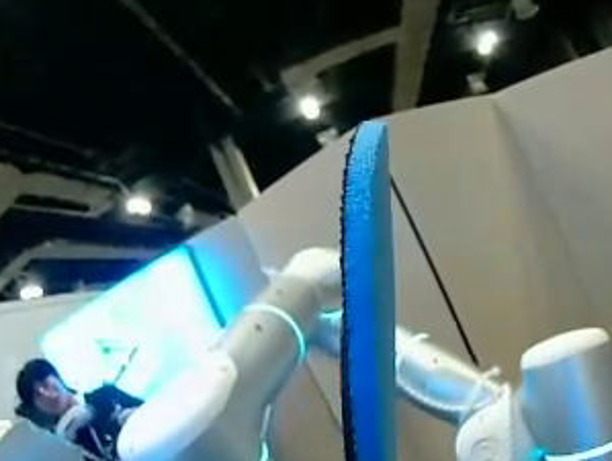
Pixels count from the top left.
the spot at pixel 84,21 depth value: 3.30 meters.
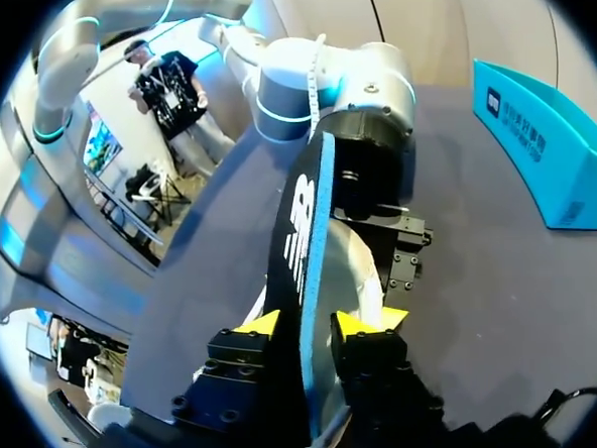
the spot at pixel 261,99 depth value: 0.26 meters.
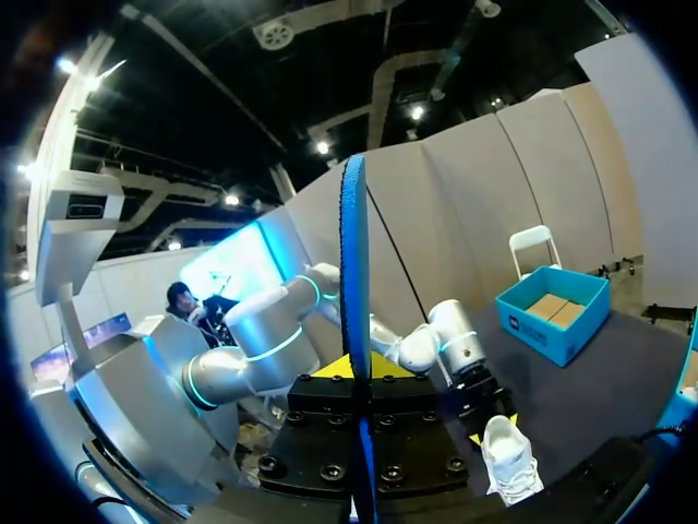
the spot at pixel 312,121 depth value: 4.08 meters.
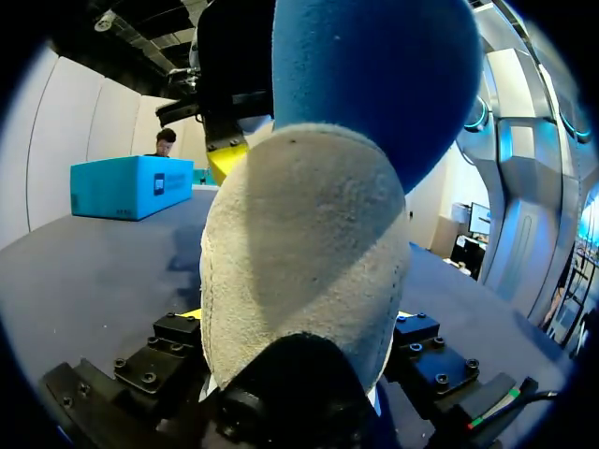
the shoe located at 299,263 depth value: 0.05 meters.
